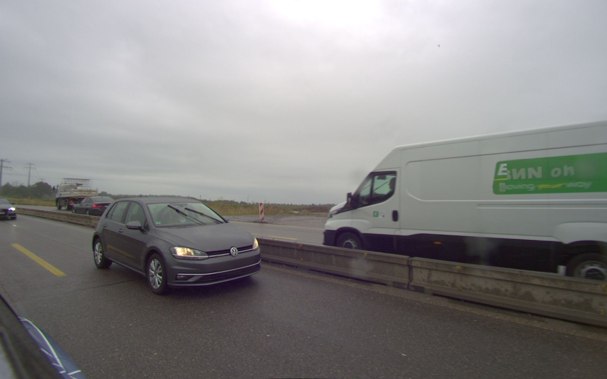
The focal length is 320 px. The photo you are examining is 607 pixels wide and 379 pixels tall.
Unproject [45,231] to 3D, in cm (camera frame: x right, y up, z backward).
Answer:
(-1109, -184, -1379)

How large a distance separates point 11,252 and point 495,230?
1172cm

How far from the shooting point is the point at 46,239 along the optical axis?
445 inches

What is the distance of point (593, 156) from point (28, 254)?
12.2 metres

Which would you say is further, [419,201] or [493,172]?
[419,201]

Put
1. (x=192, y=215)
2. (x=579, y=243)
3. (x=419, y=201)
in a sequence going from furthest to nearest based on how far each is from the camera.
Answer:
(x=192, y=215) > (x=419, y=201) > (x=579, y=243)

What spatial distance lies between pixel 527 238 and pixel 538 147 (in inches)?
55.2

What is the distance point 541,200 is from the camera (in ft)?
16.0

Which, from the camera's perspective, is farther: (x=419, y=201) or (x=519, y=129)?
(x=419, y=201)

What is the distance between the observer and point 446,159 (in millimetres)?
5857

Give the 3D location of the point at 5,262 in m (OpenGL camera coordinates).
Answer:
(-6.73, -1.67, -7.25)

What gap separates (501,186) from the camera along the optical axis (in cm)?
523

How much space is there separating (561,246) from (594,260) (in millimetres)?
387

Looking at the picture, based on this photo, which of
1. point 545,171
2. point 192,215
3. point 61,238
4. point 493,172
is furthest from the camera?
point 61,238

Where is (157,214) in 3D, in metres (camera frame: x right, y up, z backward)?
(-3.20, -0.58, -7.16)

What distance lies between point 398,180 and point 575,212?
2.73 metres

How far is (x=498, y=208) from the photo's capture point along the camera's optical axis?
5.22 m

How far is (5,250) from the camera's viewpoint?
8868mm

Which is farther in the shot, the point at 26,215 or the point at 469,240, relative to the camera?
the point at 26,215

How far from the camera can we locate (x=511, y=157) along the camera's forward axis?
5.19 meters

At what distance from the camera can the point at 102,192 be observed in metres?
32.9

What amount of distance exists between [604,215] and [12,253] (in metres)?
12.6

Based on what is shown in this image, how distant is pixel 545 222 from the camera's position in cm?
484
